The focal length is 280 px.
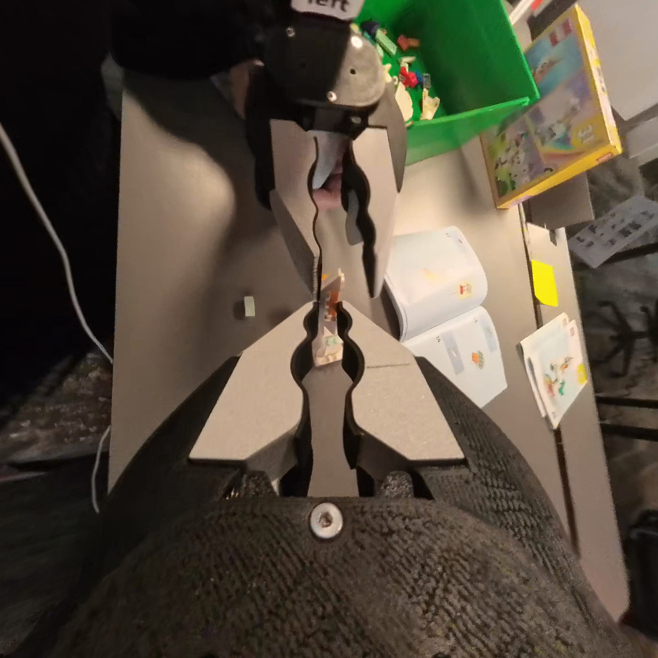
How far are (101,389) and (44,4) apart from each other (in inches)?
9.75

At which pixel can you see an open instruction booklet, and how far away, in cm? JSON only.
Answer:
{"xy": [445, 320], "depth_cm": 35.8}

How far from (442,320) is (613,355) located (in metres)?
2.867

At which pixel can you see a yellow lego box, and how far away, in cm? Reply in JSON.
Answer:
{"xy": [555, 107], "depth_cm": 37.9}

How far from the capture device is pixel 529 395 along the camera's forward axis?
43.5 centimetres

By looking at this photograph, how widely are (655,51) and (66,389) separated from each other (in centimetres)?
522.5

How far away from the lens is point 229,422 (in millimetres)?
73

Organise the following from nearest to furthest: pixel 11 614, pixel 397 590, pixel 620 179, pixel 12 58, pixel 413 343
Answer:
pixel 397 590
pixel 12 58
pixel 413 343
pixel 11 614
pixel 620 179

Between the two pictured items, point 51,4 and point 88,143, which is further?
point 88,143

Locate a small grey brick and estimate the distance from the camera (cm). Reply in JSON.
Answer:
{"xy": [250, 306], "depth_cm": 23.6}

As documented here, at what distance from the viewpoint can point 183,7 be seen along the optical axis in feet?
0.641

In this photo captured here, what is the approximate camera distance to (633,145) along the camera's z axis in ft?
11.806

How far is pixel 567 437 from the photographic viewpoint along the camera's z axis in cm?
47.1

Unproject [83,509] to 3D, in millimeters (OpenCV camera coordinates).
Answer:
(-661, 485, 743)

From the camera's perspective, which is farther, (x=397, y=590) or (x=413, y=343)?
(x=413, y=343)

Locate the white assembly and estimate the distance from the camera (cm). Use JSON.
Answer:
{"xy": [327, 350], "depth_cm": 25.9}

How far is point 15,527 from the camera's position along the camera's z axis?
68.1 cm

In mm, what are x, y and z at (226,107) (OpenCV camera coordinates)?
(-95, -206, 257)

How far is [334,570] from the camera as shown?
0.145ft

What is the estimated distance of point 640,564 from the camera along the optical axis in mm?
1375

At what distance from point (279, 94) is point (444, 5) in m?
0.416
